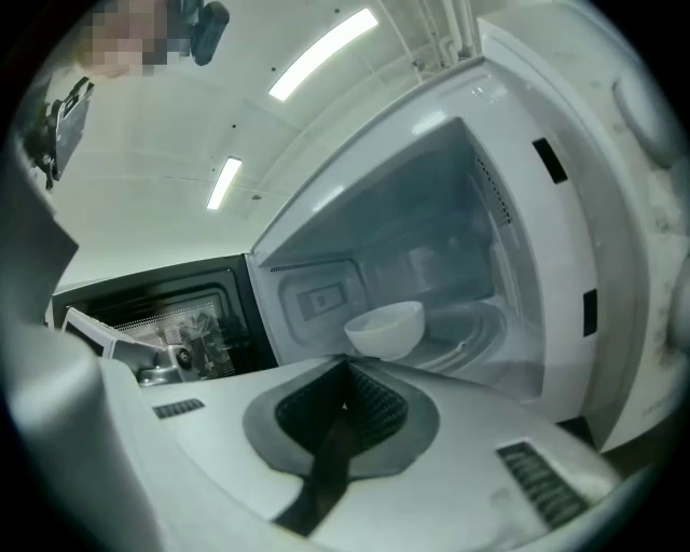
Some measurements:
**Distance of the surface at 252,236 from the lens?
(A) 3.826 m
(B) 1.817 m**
(A)

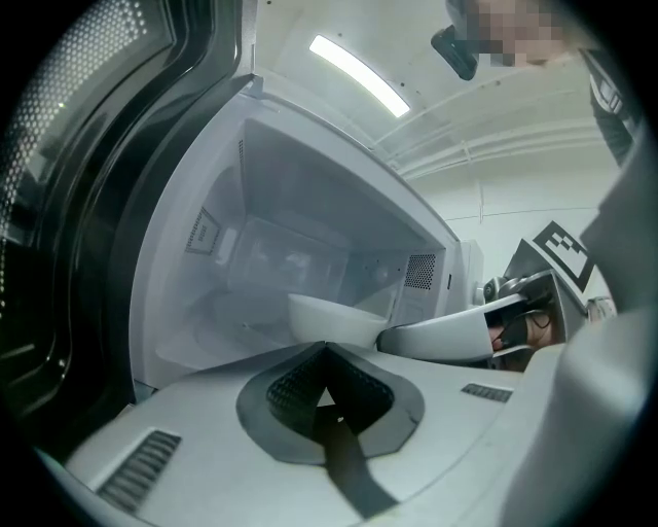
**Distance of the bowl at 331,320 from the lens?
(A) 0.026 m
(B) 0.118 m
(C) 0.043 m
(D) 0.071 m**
(B)

